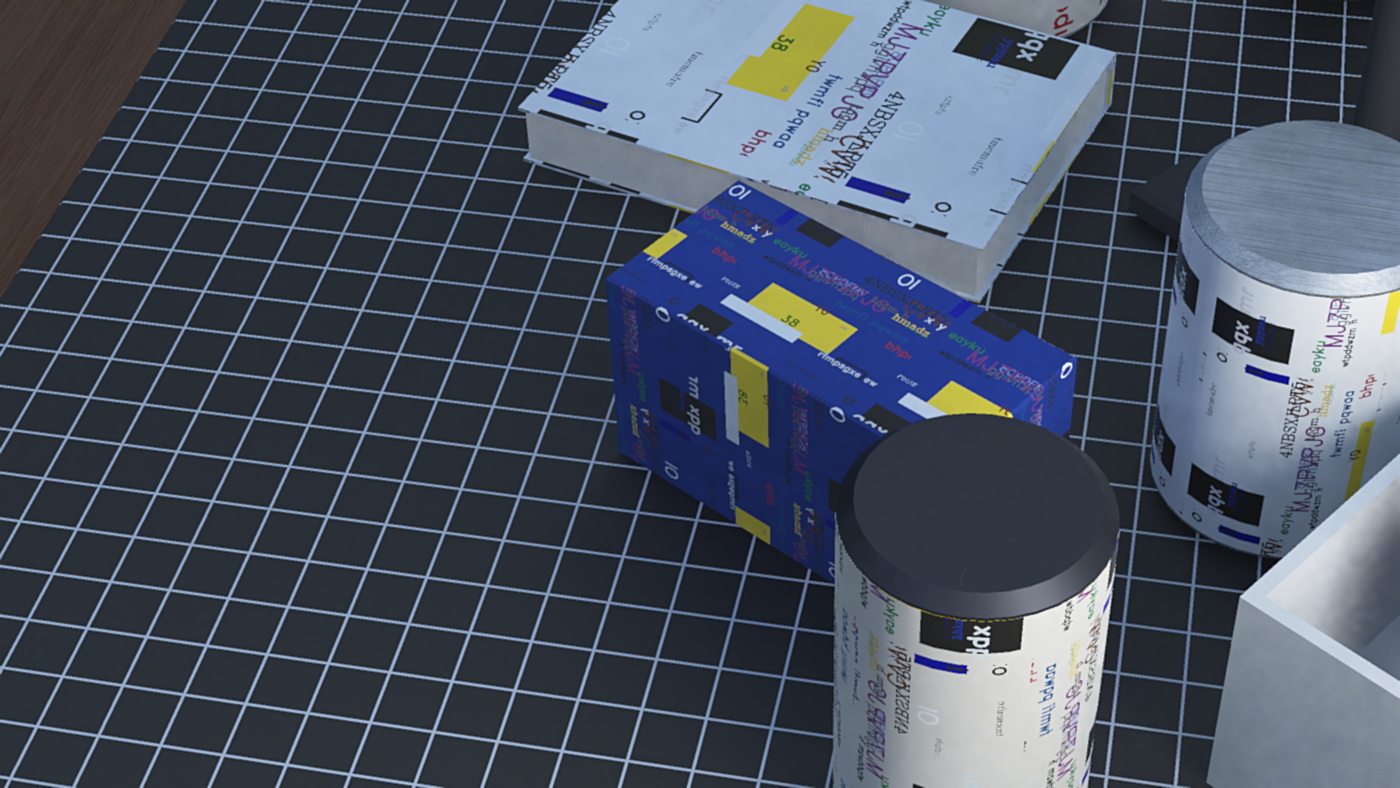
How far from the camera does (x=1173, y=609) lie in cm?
70.5

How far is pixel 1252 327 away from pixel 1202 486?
67 millimetres

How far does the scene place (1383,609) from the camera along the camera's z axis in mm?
684

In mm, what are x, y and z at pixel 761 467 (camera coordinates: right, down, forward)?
(18, 21, 708)

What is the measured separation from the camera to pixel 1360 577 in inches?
25.80

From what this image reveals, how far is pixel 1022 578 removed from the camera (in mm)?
553

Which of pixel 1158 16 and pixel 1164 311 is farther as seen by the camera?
pixel 1158 16

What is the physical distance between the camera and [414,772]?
672 mm

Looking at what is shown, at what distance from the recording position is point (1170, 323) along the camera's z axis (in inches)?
27.56

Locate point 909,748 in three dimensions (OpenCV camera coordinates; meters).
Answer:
(0.050, 0.085, 0.589)

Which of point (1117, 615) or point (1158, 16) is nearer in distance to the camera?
point (1117, 615)

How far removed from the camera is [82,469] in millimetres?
761

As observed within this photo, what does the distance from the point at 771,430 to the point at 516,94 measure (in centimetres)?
24.9

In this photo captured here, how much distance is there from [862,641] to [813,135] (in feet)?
0.965

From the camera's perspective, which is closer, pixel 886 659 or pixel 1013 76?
pixel 886 659

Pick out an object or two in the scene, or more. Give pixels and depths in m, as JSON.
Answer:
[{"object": "can", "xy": [970, 607], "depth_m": 0.550}]

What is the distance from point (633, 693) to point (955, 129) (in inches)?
9.80

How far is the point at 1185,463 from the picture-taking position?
71.0cm
